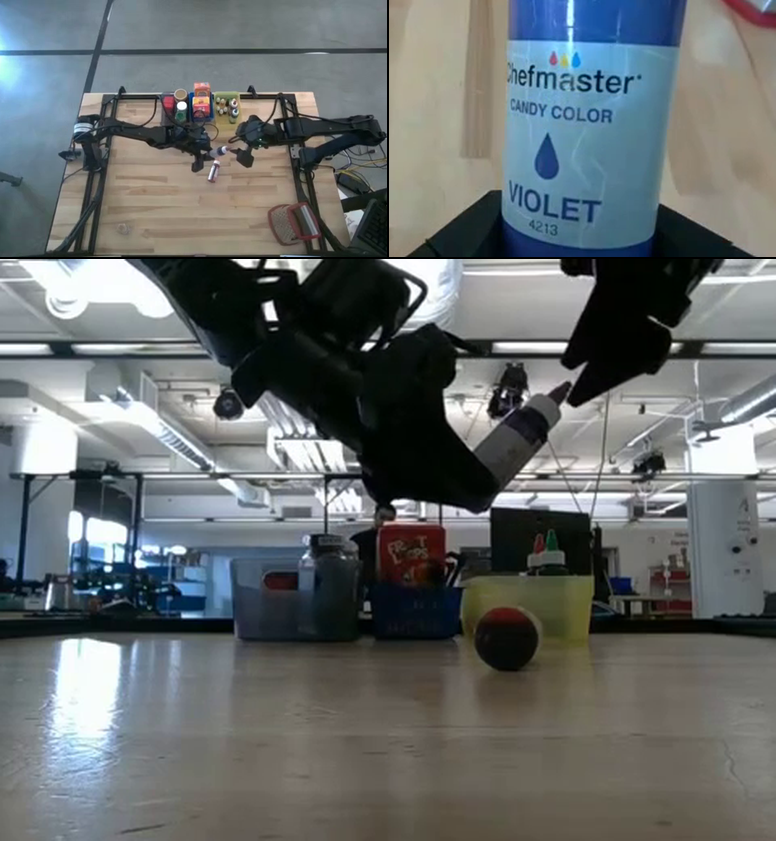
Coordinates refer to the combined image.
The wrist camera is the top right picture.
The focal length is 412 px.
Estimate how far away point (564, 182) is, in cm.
7.6
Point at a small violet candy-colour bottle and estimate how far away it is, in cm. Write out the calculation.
Pixel: (590, 122)
Edge pixels: (506, 120), (667, 127)
Size in the image = √((667 − 506)² + (127 − 120)²) = 161 px
Real size ≈ 3.1 cm
Depth = focal length × real size ÷ size in the image = 412 × 3.1 ÷ 161 = 7.9 cm
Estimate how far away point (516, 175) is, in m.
0.083
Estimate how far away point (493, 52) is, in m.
0.296
